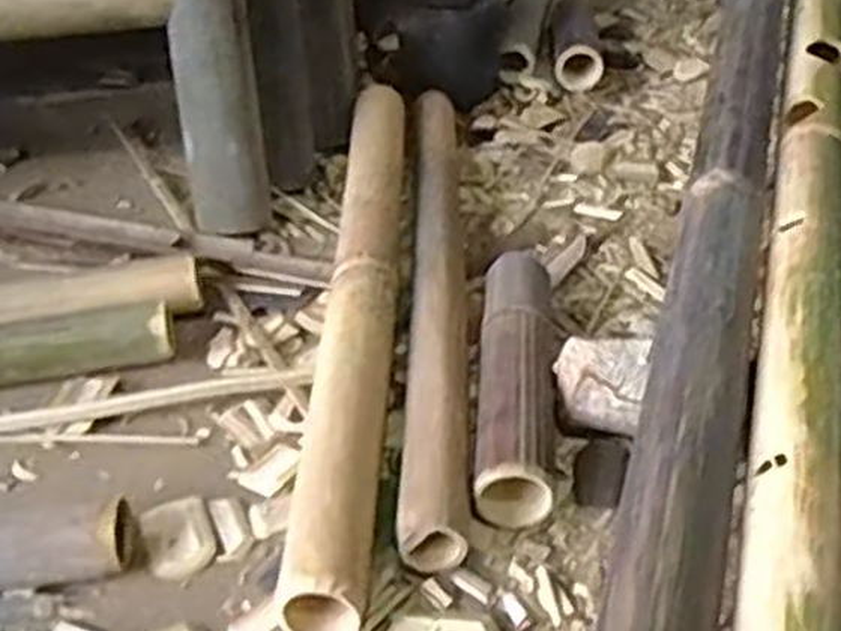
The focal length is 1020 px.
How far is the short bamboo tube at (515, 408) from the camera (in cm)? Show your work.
Edge pixels: (520, 251), (511, 531)
Real size ≈ 21.6 cm
Apparent size = √((520 − 511)² + (531 − 251)²) = 280 px
Depth = focal length × real size ÷ apparent size = 1020 × 21.6 ÷ 280 = 78.7 cm
